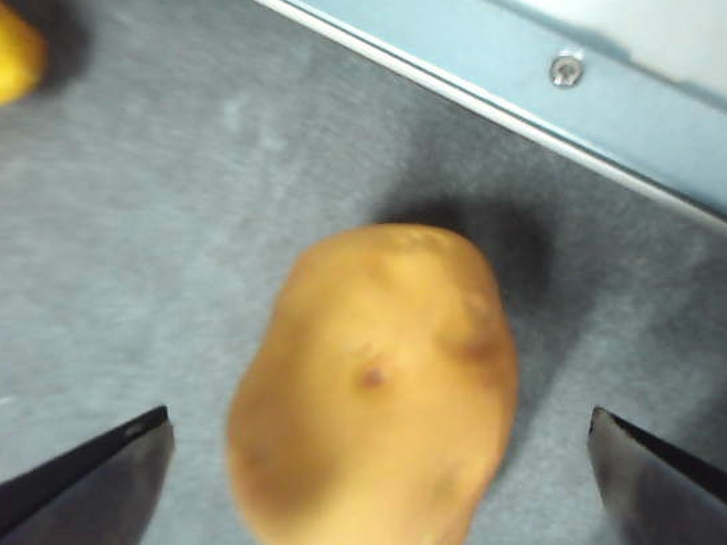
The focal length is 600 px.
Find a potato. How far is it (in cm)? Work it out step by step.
Pixel: (370, 418)
Edge pixels: (255, 358), (496, 465)
Size in the image = √((496 − 255)² + (465 − 358)²) = 264 px
Actual size ≈ 5.6 cm
Depth = focal length × actual size / size in the image = 600 × 5.6 / 264 = 12.7 cm
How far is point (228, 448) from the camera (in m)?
0.133
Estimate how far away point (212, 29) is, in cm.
17.2
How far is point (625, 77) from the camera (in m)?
0.154
